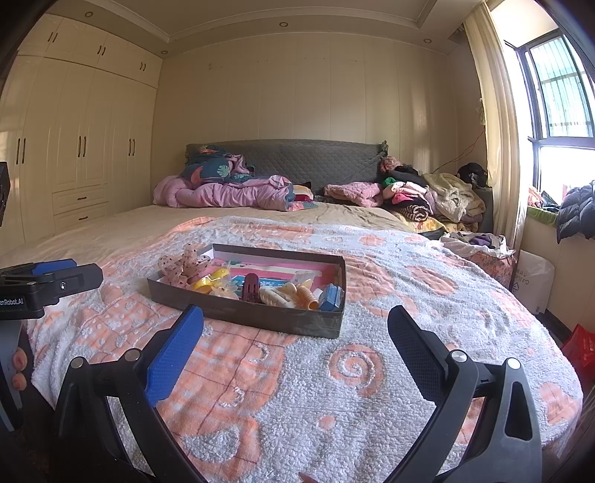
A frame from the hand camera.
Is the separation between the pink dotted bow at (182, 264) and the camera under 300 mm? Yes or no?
no
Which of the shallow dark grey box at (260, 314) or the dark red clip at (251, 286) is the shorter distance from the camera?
the shallow dark grey box
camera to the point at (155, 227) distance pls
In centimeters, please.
roughly 88.6 cm
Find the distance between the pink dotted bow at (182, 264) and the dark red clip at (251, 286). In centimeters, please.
roughly 13.2 cm
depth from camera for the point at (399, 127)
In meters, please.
roughly 2.086 m
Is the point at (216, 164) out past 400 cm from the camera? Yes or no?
no
